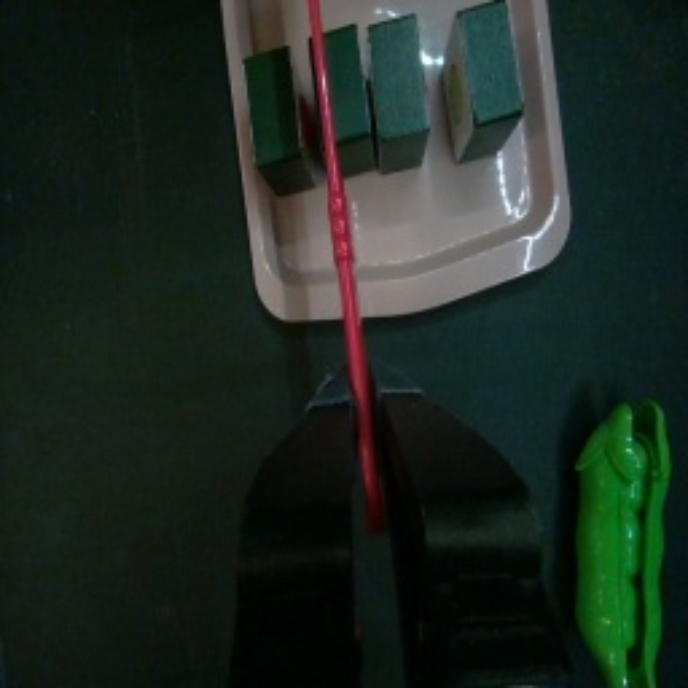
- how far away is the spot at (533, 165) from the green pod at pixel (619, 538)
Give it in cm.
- 12.7 centimetres.
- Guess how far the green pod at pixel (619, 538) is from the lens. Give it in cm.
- 17.2 centimetres.
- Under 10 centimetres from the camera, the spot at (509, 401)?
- Nope.
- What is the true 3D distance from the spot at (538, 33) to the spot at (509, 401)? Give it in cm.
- 12.8 centimetres.
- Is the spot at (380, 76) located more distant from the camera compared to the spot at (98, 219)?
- Nope.
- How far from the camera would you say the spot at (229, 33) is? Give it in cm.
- 20.1 centimetres.
